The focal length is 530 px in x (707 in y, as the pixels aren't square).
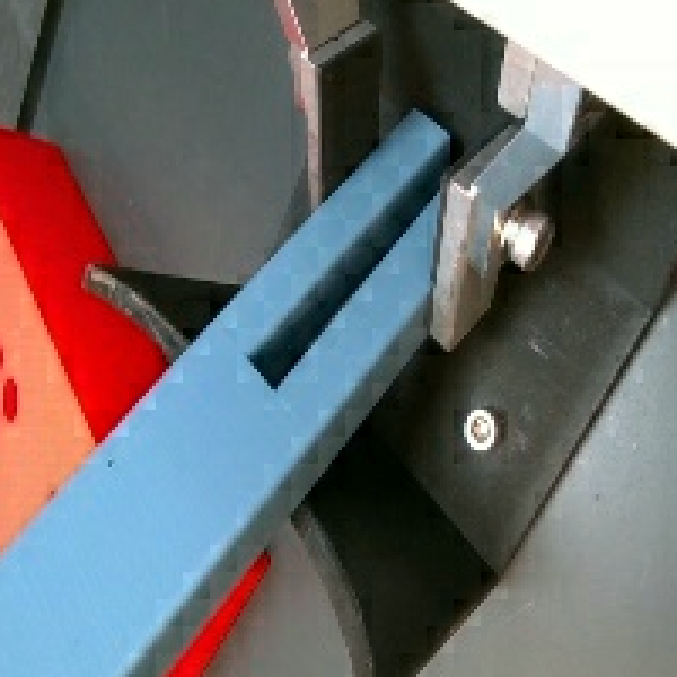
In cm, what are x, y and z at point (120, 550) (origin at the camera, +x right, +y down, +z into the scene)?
(-4.8, 3.5, 11.6)

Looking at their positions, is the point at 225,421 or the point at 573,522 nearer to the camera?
the point at 225,421

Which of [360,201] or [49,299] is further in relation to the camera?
[49,299]

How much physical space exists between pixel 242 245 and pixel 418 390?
0.10 meters

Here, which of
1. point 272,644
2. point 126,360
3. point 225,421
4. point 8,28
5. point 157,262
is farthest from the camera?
point 8,28

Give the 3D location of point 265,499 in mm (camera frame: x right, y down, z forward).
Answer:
(-16, 27, 118)

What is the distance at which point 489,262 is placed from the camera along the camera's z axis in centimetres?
11.8

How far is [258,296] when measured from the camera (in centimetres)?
14.6

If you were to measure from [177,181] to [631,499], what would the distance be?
0.21m

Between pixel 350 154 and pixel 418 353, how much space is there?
0.168 feet

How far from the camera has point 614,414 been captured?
143mm

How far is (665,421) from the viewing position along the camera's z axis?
0.444 feet

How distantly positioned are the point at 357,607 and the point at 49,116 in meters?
0.31

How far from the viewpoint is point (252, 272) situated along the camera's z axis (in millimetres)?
223

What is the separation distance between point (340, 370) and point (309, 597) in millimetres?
99

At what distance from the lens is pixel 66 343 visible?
222mm

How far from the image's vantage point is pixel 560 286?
14.5 cm

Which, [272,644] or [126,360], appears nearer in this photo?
[272,644]

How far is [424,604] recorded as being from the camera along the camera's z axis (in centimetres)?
12.6

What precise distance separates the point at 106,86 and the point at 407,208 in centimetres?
20.1

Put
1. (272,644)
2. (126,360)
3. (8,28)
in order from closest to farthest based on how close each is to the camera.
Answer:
(272,644) < (126,360) < (8,28)

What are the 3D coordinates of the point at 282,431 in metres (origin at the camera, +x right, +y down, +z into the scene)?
(-0.013, 0.017, 0.127)

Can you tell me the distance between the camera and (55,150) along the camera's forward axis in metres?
0.31
